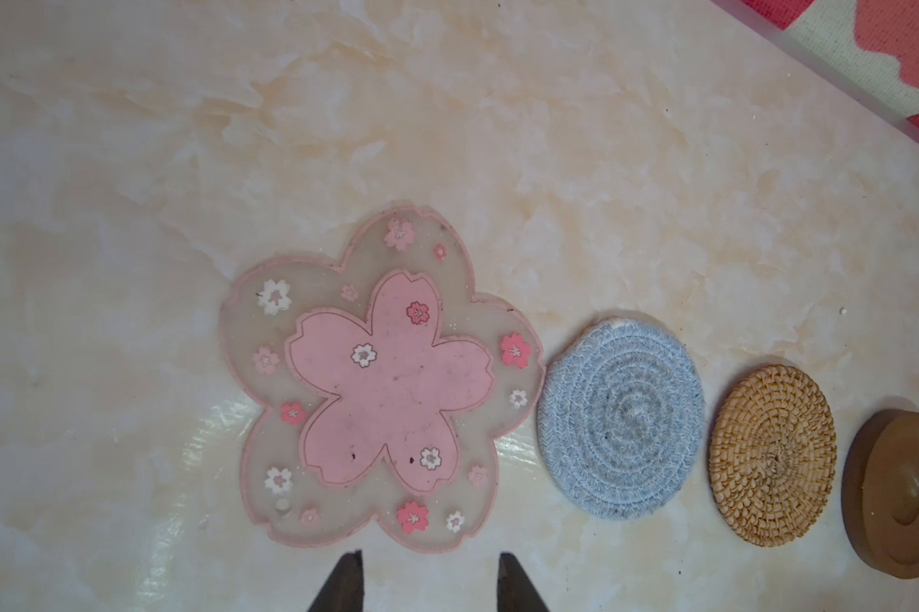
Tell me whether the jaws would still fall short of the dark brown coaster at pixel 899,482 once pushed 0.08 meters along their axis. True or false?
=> true
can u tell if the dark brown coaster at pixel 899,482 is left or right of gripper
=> right
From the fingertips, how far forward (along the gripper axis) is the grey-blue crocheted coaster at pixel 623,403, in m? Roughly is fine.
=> 0.12 meters
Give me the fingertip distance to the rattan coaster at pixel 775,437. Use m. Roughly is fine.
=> 0.27 meters
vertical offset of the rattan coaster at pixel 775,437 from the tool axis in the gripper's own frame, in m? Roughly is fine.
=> down by 0.08 meters
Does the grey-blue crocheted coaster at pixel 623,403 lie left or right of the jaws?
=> right
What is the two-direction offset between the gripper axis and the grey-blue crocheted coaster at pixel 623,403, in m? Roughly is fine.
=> right by 0.11 meters, down by 0.04 meters
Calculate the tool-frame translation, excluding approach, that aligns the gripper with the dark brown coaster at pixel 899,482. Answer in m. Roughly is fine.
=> right by 0.33 meters, down by 0.12 meters
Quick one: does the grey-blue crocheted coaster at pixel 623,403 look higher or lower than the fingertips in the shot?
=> higher
